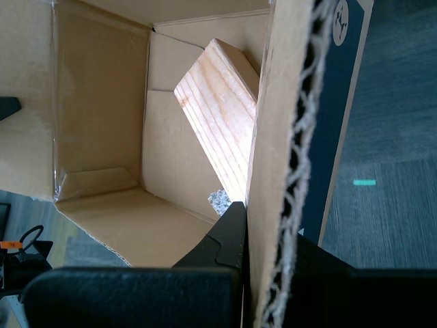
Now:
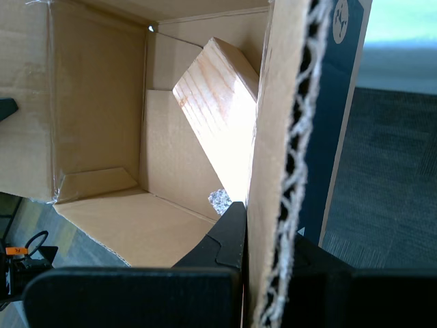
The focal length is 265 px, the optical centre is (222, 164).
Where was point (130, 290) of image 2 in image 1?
on the gripper
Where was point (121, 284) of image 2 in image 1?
on the gripper
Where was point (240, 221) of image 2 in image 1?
on the gripper
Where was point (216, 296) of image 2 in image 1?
on the gripper
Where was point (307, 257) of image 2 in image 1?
on the gripper
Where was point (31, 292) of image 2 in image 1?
on the gripper
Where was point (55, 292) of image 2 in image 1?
on the gripper
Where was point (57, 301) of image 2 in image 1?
on the gripper
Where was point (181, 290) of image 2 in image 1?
on the gripper
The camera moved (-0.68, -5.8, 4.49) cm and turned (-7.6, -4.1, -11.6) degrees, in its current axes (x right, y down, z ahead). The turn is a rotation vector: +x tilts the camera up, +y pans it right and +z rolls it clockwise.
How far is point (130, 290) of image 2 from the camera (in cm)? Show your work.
In image 1: it moves with the camera, so can't triangulate
Depth ≈ 3.4 cm
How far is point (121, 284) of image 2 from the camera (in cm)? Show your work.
In image 1: it moves with the camera, so can't triangulate
Depth ≈ 3.3 cm
